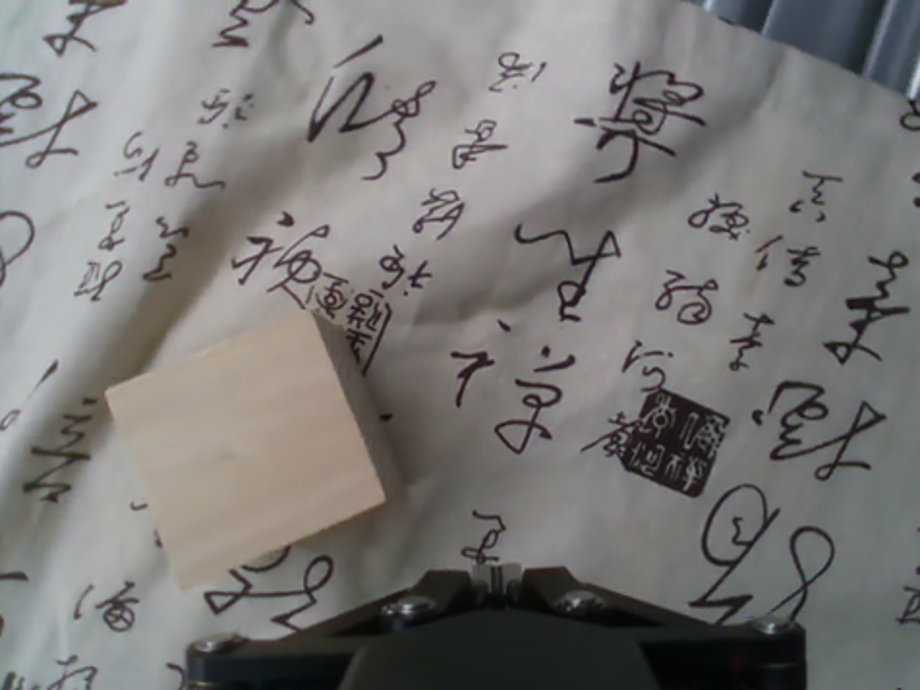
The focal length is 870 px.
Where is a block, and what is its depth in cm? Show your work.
Pixel: (246, 424)
Edges: (217, 347), (293, 539)
Size in the image = √((293 - 217)² + (539 - 347)²) = 206 px
Real size ≈ 5.7 cm
Distance from the camera = focal length · real size / size in the image = 870 · 5.7 / 206 = 24.1 cm
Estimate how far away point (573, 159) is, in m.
0.294
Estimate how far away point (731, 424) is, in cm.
29.7
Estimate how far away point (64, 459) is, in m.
0.287
